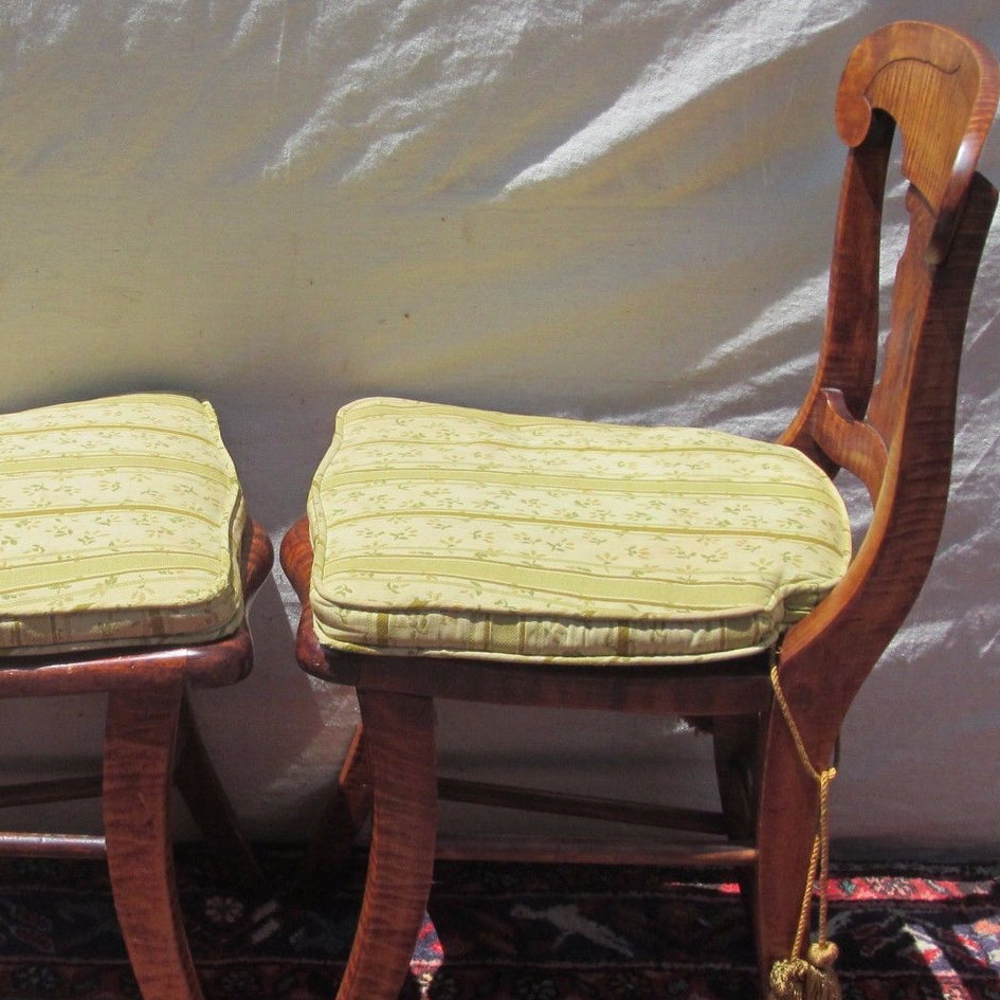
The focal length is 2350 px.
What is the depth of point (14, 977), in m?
2.076
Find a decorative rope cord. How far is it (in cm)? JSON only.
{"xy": [810, 964], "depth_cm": 175.1}
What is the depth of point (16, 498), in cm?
172.7
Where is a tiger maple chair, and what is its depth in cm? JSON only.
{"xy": [656, 597], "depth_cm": 161.9}
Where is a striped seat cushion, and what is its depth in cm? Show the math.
Pixel: (561, 537)
Endpoints: (313, 528), (850, 550)
Apparent span = √((850 − 313)² + (550 − 528)²) = 537 px
True span ≈ 38.4 cm
Distance from the camera = focal length × true span ÷ apparent span = 2350 × 38.4 ÷ 537 = 168.0 cm
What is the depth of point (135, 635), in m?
1.633
